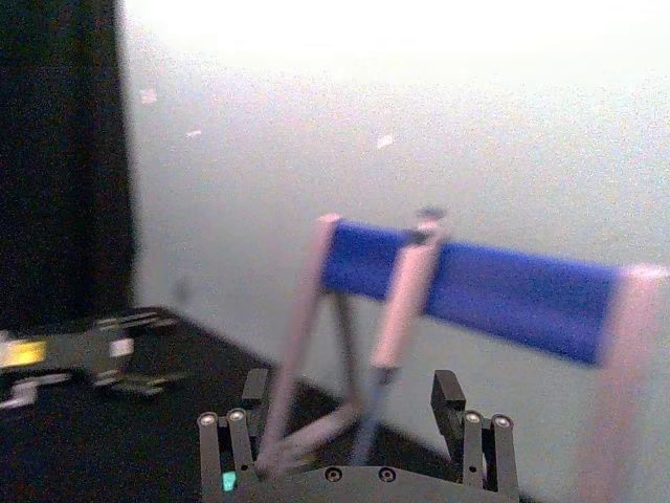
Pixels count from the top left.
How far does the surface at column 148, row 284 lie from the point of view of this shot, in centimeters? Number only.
97.5

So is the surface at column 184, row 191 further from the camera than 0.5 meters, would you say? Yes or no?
yes

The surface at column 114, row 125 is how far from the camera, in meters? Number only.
0.915

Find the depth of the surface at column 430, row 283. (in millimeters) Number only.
353

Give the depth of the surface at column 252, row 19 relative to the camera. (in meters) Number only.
0.647

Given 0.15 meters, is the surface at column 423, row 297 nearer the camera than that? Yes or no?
no

